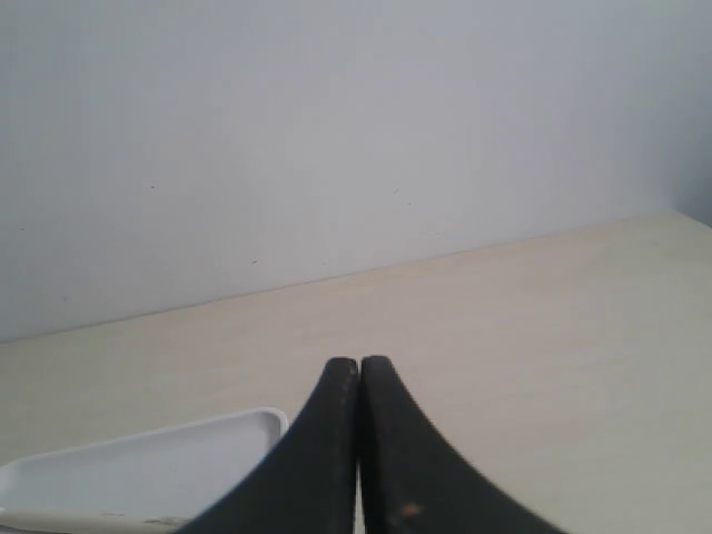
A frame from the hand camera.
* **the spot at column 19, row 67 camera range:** 581 millimetres.
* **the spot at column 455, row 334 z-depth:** 534 millimetres.
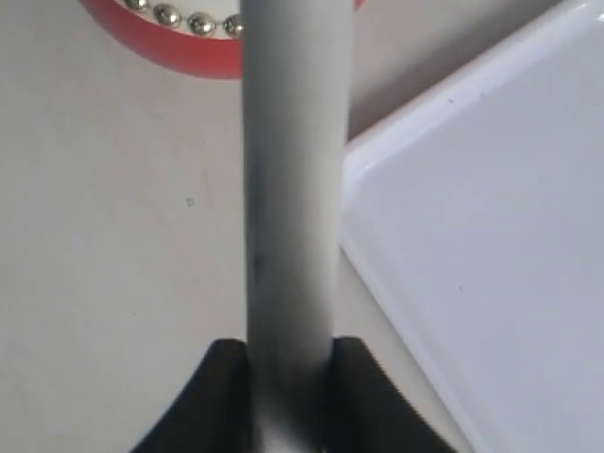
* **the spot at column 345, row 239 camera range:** 329 millimetres.
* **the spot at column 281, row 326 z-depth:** 97 millimetres.
